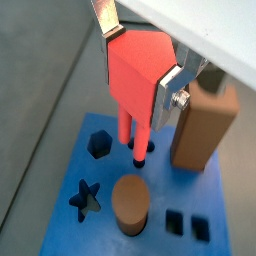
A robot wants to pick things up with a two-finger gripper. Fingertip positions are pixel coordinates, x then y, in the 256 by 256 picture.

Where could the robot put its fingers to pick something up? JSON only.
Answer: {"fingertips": [[105, 208], [156, 207]]}

